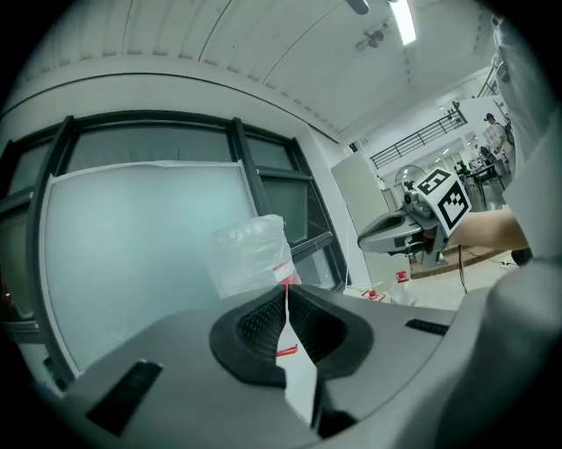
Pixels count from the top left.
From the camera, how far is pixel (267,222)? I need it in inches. 14.2 inches.
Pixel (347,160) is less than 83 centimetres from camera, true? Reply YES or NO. NO.
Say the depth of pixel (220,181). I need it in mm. 969 millimetres.
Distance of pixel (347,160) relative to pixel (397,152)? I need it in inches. 216.0 inches.
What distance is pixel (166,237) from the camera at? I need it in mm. 628 millimetres.
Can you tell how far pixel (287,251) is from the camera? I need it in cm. 39.9 centimetres.
